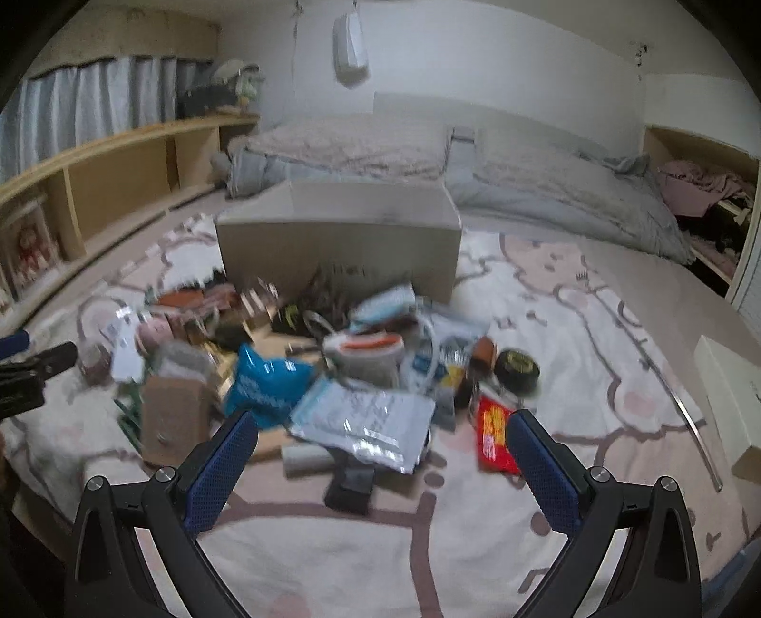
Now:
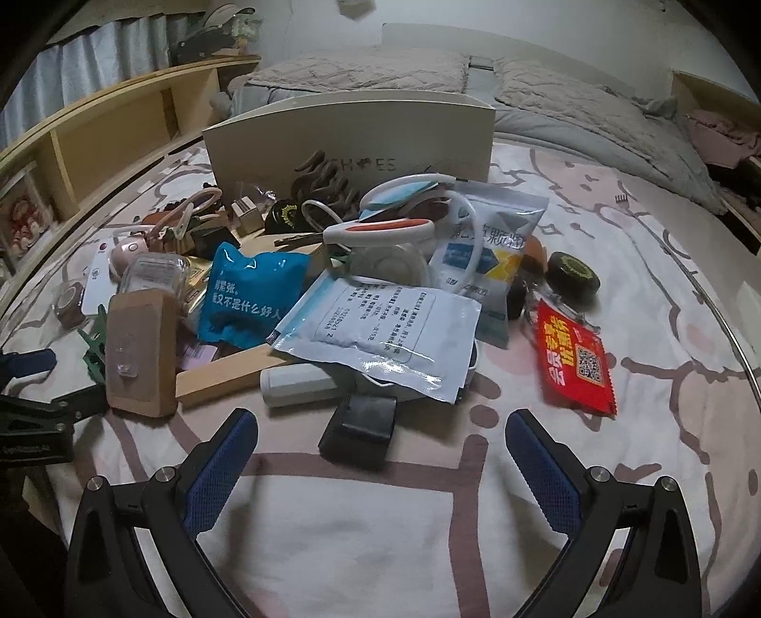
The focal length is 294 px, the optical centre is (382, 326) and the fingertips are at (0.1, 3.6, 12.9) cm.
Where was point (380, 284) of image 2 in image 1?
[364, 389]
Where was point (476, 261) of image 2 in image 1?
[433, 371]
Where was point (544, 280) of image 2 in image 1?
[493, 374]
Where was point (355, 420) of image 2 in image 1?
[347, 482]
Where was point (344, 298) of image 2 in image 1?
[339, 399]
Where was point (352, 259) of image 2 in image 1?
[343, 365]
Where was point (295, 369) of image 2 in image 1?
[306, 447]
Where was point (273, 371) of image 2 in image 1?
[291, 448]
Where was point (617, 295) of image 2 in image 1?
[558, 378]
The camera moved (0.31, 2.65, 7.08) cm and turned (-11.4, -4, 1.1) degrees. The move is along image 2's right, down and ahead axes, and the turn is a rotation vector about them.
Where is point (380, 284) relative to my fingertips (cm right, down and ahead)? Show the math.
Match in image 1: (364, 389)
Lens distortion: small
Without the rotation = (364, 389) rotated by (11.4, 4, -1.1) degrees = (385, 330)
Parallax in y = 330 - 284 = 46 px
Pixels from centre = 330 - 326 = 4 px
Depth = (focal length × move down - pixels from centre × move ahead) / parallax = (294 × 2.65 - 4 × 7.08) / 46 = (779.1 - 28.32) / 46 = 750.78 / 46 = 16.3 cm
Right of the camera = (x - centre x) × depth / focal length = (380 - 382) × 16.3 / 294 = -0.1 cm
Down from the camera = (y - centre y) × depth / focal length = (284 - 326) × 16.3 / 294 = -2.3 cm
From the fingertips = (right, down, depth) - fingertips = (-0.1, -2.3, 16.3) - (0.1, 3.6, 12.9) = (-0.2, -5.9, 3.4) cm
If I closed now, would that point be between the fingertips? no
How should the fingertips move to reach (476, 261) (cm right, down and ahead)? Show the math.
Match in image 1: (433, 371)
Lens distortion: too large to triangulate
Depth ≈ 15.7 cm
Right of the camera ≈ 5.3 cm
Down from the camera ≈ -3.7 cm
From the fingertips = (right, down, depth) - fingertips = (5.3, -3.7, 15.7) - (0.1, 3.6, 12.9) = (5.2, -7.3, 2.8) cm
If I closed now, would that point be between the fingertips? no
